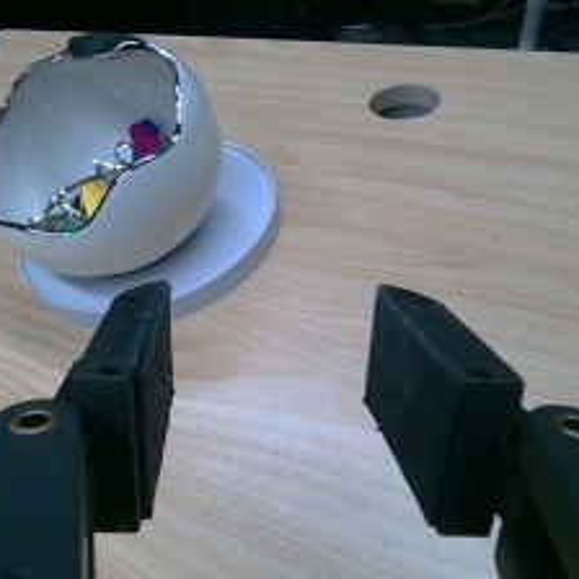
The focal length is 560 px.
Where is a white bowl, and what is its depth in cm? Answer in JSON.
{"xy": [112, 84], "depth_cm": 33.1}
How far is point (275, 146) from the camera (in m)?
0.404
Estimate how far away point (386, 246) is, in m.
0.314
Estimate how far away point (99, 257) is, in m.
0.279
